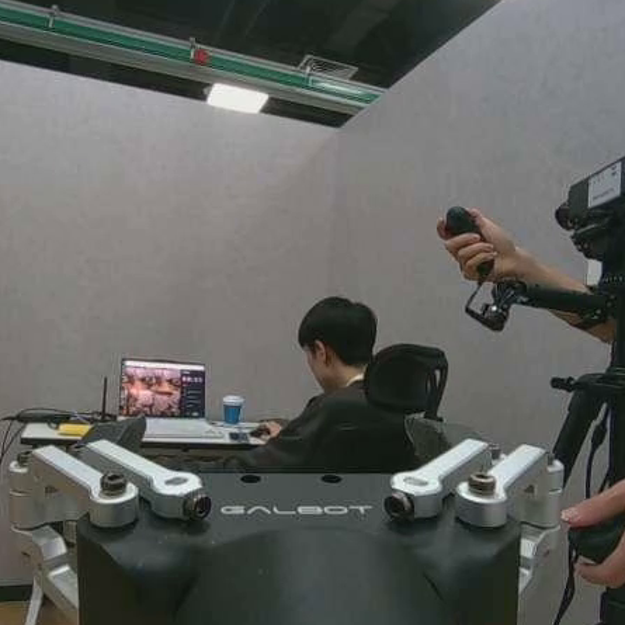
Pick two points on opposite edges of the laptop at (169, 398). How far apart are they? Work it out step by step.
Real size: about 34.3 cm
Endpoints: (120, 398), (204, 398)
Apparent size = 204 - 120 = 84 px
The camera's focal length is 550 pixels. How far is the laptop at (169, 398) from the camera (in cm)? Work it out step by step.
Depth = focal length * real size / apparent size = 550 * 34.3 / 84 = 224.6 cm
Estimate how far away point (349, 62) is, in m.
5.223
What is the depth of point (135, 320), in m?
2.405
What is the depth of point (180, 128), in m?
2.511
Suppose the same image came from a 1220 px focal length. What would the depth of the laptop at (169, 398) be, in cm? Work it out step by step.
Depth = focal length * real size / apparent size = 1220 * 34.3 / 84 = 498.2 cm
